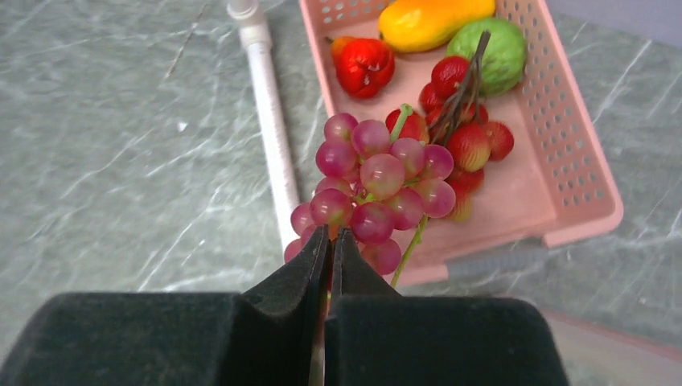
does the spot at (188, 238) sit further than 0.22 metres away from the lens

yes

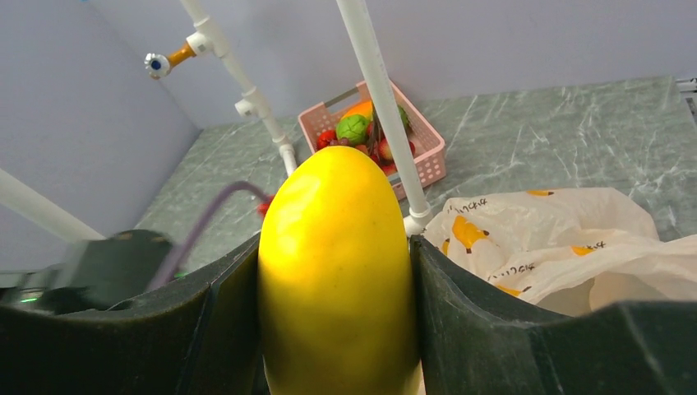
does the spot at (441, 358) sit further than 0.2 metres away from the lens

no

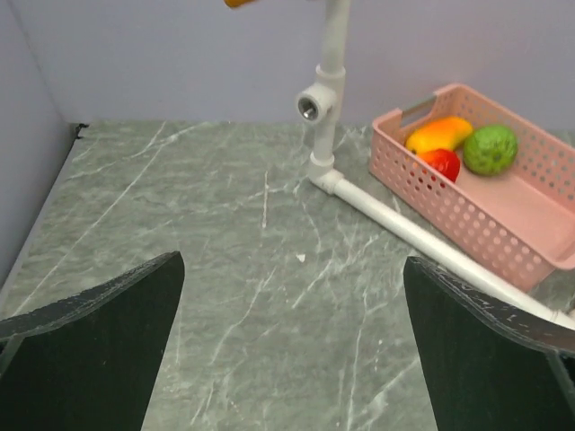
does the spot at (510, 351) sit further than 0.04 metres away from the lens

yes

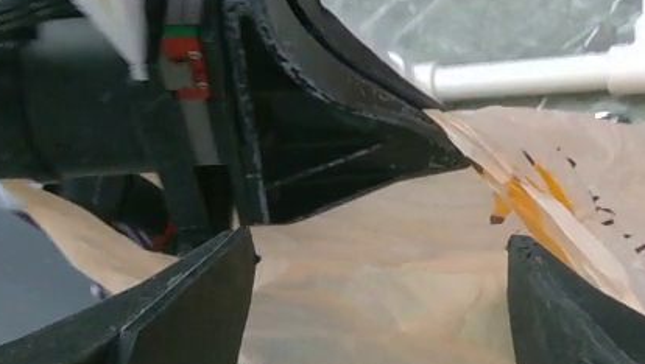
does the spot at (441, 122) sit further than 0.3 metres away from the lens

no

